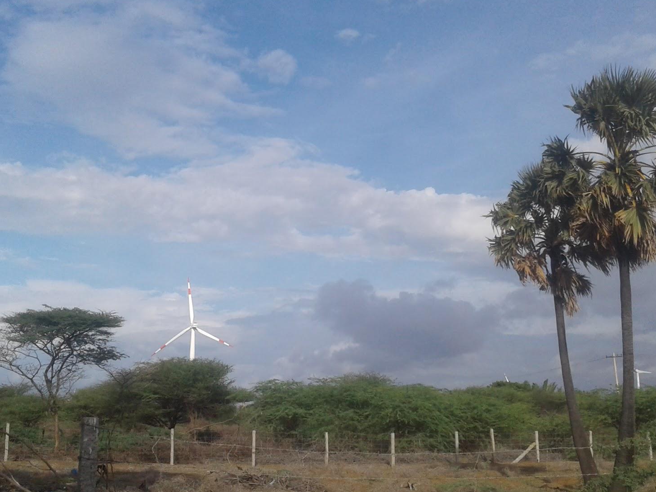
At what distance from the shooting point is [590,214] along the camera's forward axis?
13269mm

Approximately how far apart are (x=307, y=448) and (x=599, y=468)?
10.5 meters

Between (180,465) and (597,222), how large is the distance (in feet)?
44.6

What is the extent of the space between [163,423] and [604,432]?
60.8ft

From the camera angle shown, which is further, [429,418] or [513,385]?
[513,385]

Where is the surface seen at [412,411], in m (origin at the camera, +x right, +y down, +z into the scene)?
(3.22, 6.29, 24.25)

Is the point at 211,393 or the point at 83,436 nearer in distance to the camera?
the point at 83,436

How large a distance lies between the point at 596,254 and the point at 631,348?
8.19 feet

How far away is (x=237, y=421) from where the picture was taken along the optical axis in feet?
89.1

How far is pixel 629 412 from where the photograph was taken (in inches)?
504

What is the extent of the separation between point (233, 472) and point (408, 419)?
368 inches

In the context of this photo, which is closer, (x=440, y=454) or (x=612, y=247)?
(x=612, y=247)

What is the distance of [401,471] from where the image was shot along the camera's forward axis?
19115 millimetres

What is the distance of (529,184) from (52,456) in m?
16.6

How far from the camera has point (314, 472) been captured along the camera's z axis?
18.3m

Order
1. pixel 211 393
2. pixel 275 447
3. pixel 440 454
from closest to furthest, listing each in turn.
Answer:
pixel 440 454, pixel 275 447, pixel 211 393

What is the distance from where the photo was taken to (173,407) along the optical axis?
94.4 feet

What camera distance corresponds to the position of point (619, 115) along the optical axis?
13283 mm

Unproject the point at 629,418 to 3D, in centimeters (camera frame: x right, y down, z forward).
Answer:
(601, 345, 1277)

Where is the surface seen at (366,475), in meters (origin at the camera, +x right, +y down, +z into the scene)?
(1.08, 6.38, 17.79)

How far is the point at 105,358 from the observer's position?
1036 inches

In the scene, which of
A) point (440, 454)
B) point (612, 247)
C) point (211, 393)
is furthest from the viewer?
point (211, 393)

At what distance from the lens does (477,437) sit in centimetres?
2546
